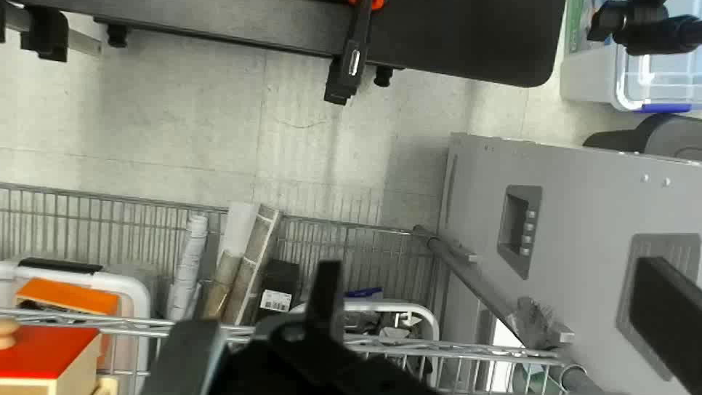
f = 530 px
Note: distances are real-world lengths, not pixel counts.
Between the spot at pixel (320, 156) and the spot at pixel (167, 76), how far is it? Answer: 13.8 inches
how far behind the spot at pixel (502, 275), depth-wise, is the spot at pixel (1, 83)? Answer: 12.3 inches
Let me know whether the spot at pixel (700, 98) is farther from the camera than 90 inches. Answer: no
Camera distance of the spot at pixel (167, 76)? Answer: 45.1 inches
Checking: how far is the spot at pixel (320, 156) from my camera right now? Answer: 47.2 inches
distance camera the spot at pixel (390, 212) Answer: 48.4 inches
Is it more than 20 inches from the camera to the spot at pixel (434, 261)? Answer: yes
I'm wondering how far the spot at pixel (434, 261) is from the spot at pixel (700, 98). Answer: 23.6 inches
